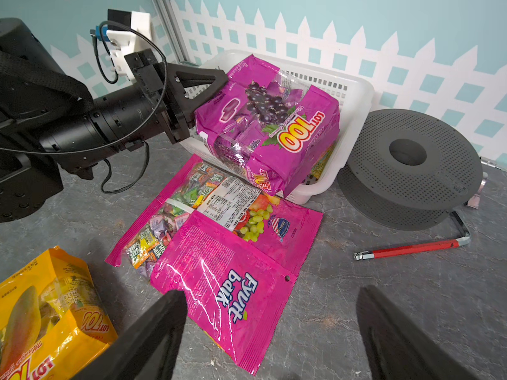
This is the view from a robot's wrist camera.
Projected onto the approach axis, the distance from the fingertips to the white perforated basket at x=354, y=98 comes to 14.9 inches.
The separation between the fingertips and the thin red stick at x=412, y=248 measures 12.2 inches.
For pointing at the white perforated basket at x=354, y=98, the required shift in the wrist image is up.
